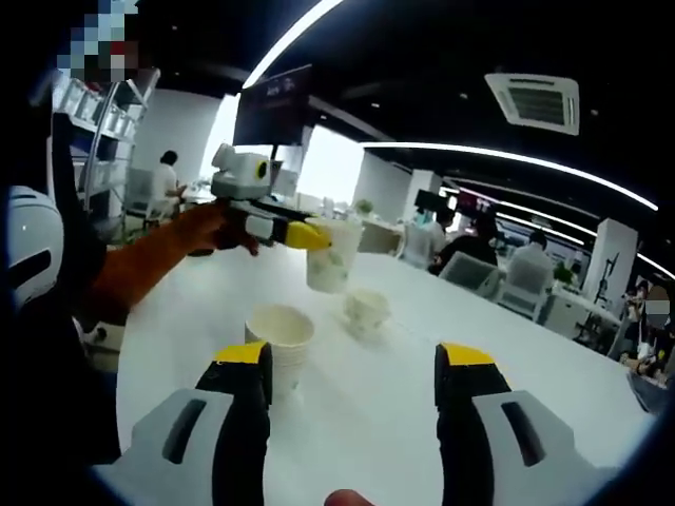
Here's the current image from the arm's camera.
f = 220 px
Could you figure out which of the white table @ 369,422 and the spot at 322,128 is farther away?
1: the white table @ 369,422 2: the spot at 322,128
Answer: 2: the spot at 322,128
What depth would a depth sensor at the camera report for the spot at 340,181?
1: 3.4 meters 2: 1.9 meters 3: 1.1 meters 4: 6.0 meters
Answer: 4: 6.0 meters
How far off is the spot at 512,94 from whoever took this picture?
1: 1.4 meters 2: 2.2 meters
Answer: 1: 1.4 meters
